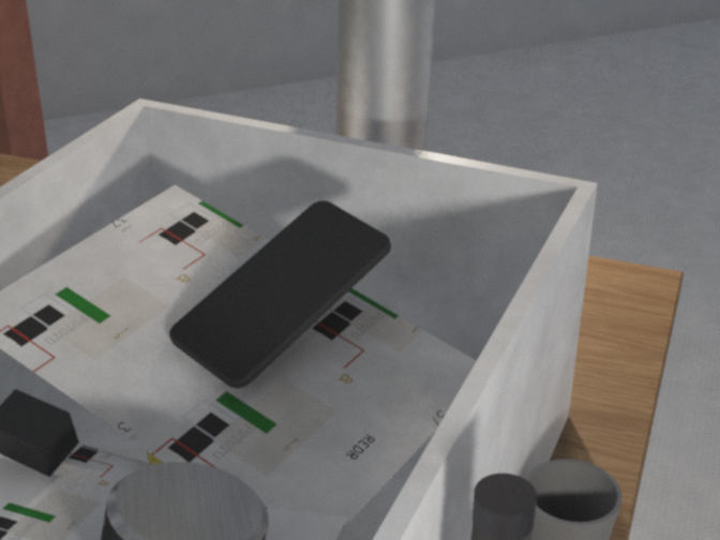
Measured from the camera, the closer of pixel <168, 211> and the block at <32, 432> is the block at <32, 432>.
From pixel <296, 318> to the phone at <279, 293> it is 1.1 inches.
Looking through the camera, the phone at <279, 293> is about 30.8 inches away.
The block at <32, 432> and pixel <168, 211> are 10.2 inches apart.
The photo places pixel <469, 350> at a depth of 38.0 inches.
